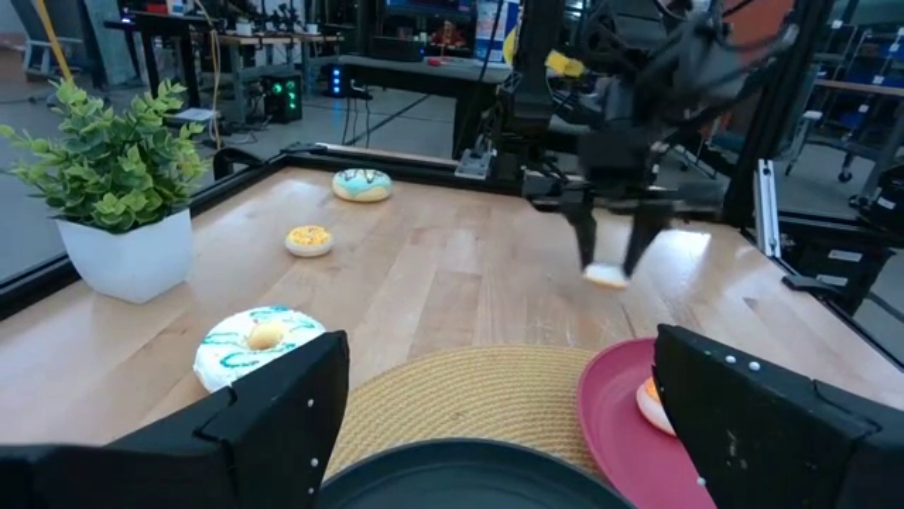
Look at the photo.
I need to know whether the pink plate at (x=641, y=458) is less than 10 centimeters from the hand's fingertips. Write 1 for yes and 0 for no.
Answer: 0
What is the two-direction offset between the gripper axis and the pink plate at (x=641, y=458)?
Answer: right 10.4 centimeters, down 15.5 centimeters
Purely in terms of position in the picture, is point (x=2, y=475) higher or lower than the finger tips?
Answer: lower
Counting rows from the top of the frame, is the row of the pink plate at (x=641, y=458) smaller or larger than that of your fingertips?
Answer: larger
